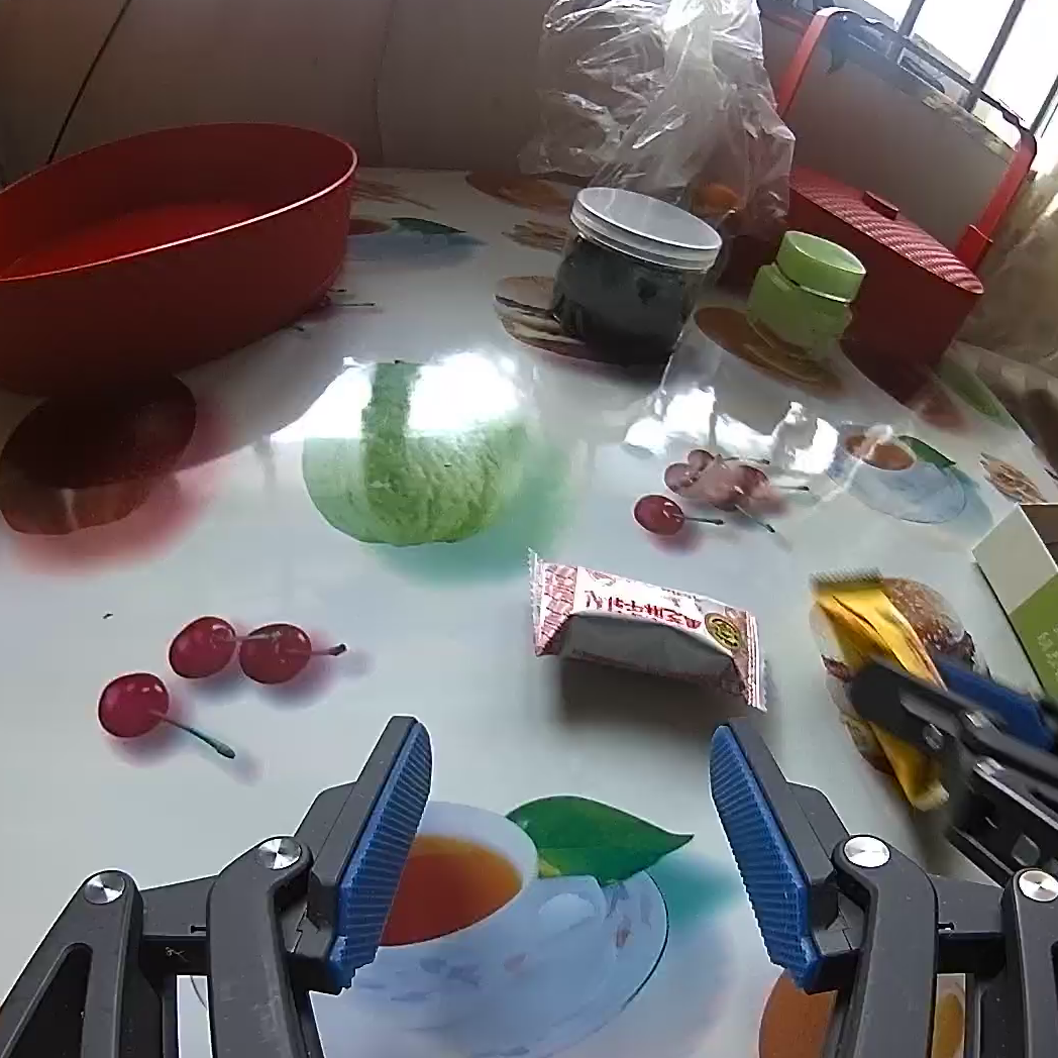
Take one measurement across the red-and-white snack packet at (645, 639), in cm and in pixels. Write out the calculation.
Real size: about 2.4 cm
Opposite edges: (638, 669), (659, 586)
Apparent size = sqrt((659 - 638)^2 + (669 - 586)^2) = 86 px
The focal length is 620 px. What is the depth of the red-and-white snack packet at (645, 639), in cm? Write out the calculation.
Distance = focal length * real size / apparent size = 620 * 2.4 / 86 = 17.3 cm
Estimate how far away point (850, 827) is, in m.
0.158
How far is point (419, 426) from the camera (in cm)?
21.1
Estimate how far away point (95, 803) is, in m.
0.110
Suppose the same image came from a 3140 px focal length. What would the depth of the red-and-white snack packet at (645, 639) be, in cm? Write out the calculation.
Distance = focal length * real size / apparent size = 3140 * 2.4 / 86 = 87.6 cm
